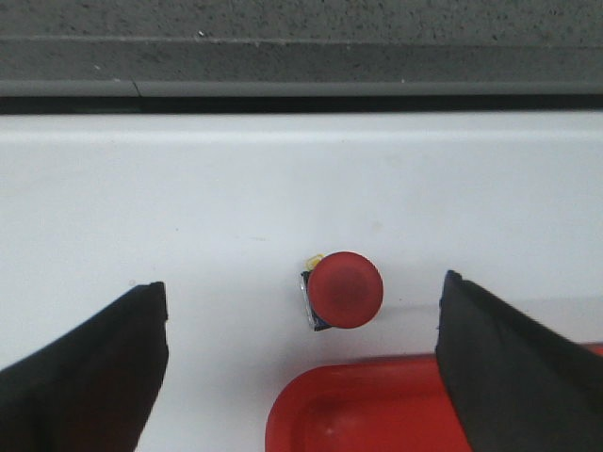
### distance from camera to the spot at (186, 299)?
Roughly 0.295 m.

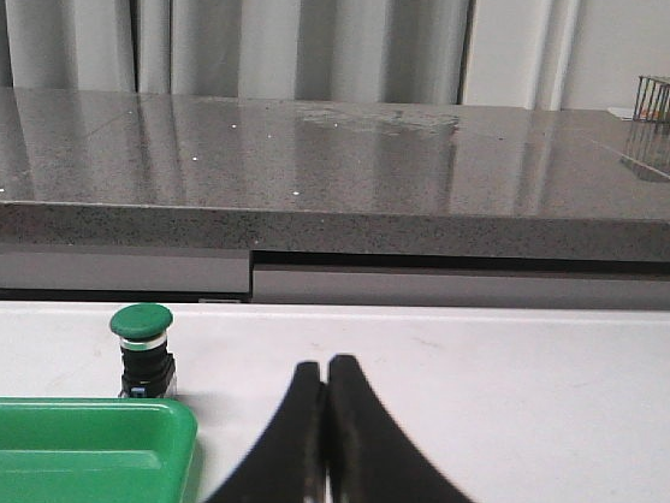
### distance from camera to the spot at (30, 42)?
Roughly 1.033 m.

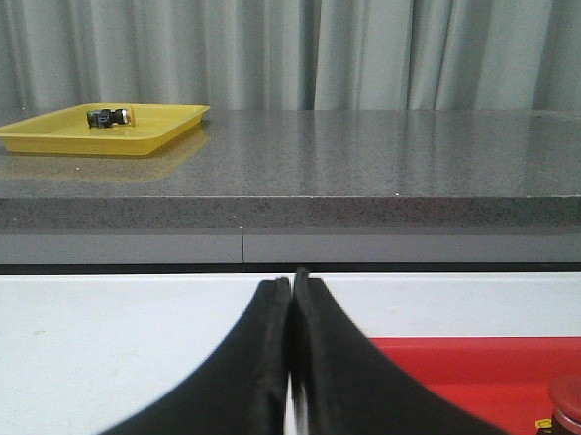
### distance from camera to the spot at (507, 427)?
Roughly 0.353 m.

